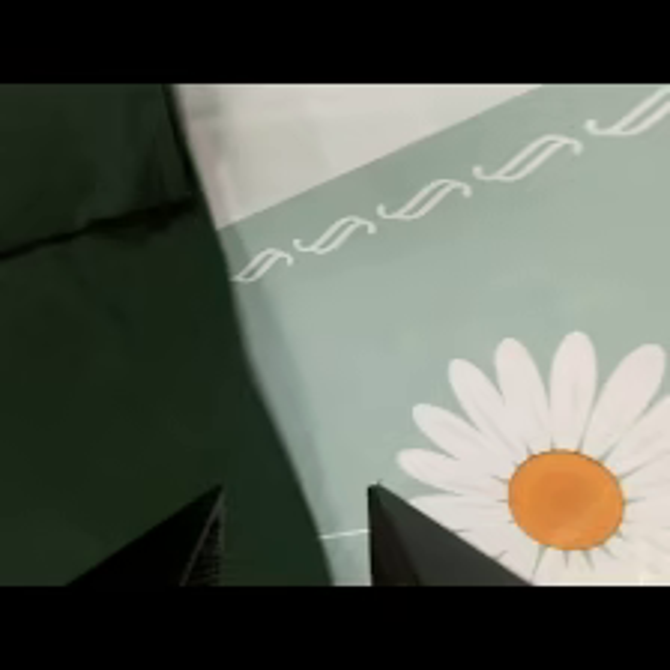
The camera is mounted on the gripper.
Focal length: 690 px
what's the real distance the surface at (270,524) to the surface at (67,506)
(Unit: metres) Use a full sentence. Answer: A straight line from the surface at (270,524) to the surface at (67,506) would be 0.089 metres long.
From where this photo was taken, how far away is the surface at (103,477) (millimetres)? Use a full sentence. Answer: The z-distance from the camera to the surface at (103,477) is 303 millimetres.
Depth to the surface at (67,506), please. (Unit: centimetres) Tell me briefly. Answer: The depth of the surface at (67,506) is 29.8 centimetres.
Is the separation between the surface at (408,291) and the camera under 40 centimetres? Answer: yes
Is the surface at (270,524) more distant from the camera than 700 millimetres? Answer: no
